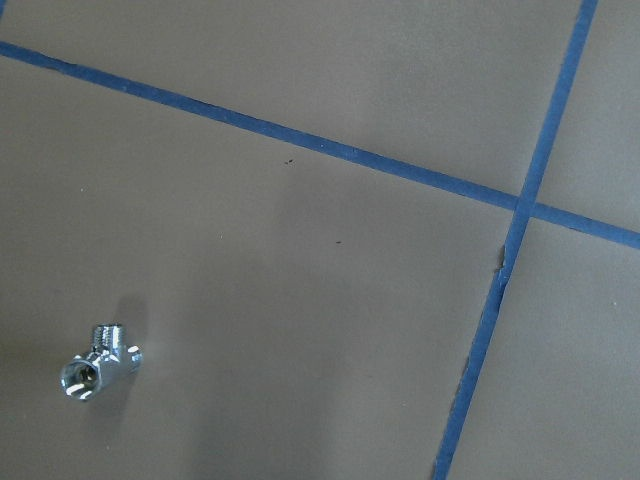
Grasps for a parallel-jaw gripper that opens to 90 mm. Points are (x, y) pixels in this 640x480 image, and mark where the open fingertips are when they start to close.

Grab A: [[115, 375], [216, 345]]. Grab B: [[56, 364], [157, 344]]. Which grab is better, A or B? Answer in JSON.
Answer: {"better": "B", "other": "finger_hits_object"}

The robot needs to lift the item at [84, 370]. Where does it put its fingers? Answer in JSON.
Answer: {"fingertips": [[72, 356], [139, 354]]}

